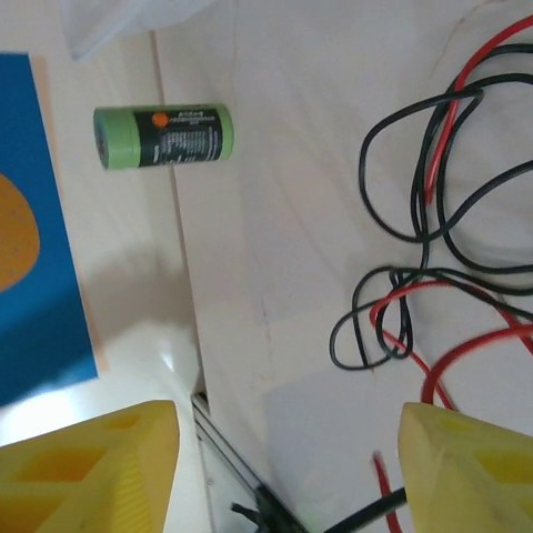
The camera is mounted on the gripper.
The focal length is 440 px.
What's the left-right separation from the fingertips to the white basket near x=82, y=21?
From here, 18.3 centimetres left.
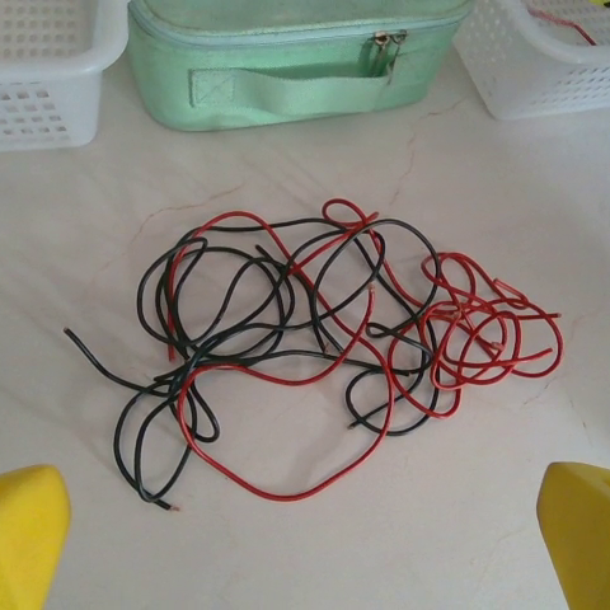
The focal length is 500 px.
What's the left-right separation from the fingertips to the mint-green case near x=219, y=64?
From here, 5.4 centimetres left.
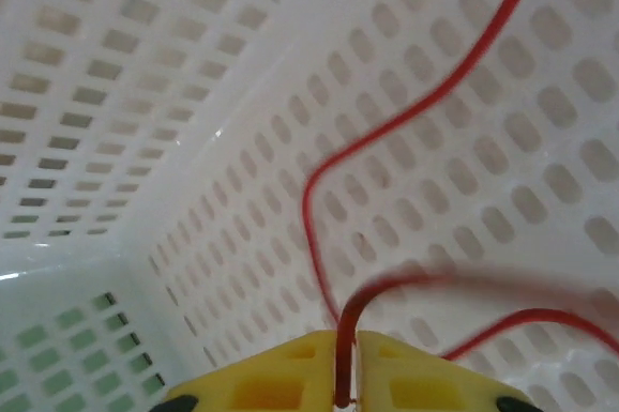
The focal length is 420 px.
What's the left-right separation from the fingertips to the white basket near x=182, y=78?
From here, 5.1 centimetres left.
